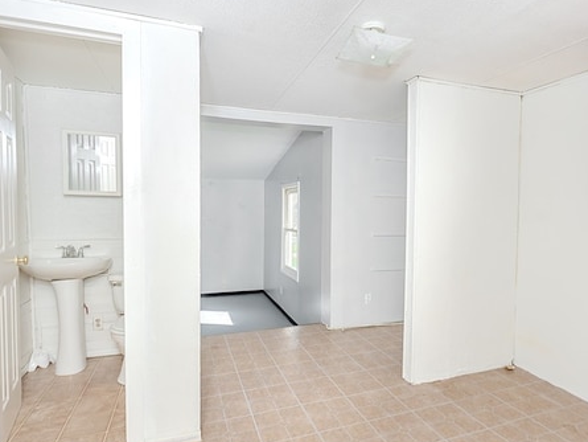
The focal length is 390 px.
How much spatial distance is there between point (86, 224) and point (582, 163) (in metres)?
3.70

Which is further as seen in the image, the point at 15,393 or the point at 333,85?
the point at 333,85

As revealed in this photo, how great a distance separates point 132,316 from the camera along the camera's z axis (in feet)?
6.42

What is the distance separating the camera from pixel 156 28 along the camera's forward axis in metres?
1.98

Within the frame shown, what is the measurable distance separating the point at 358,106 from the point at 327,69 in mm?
960

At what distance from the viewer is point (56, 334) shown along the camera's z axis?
126 inches

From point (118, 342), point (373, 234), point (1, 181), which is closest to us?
point (1, 181)

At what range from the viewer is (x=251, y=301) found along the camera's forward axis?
693cm

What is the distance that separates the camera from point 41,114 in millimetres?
3185

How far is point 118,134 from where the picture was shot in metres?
3.33

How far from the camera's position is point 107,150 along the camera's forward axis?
11.0ft

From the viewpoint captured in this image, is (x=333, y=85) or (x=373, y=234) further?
(x=373, y=234)

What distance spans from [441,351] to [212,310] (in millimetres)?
4367

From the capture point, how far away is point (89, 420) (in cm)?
231

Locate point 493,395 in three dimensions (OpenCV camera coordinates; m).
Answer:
(1.35, 1.17, 2.45)

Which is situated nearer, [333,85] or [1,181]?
[1,181]

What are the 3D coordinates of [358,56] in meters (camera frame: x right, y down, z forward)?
(0.37, -0.91, 2.13)

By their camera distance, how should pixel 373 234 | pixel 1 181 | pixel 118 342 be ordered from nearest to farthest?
1. pixel 1 181
2. pixel 118 342
3. pixel 373 234

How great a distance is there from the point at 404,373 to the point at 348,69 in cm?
217

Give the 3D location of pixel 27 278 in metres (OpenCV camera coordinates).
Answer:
(-1.97, 0.43, 3.06)

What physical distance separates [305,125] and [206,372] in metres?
2.41

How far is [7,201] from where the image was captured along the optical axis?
225 centimetres

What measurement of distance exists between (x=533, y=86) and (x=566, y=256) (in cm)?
125
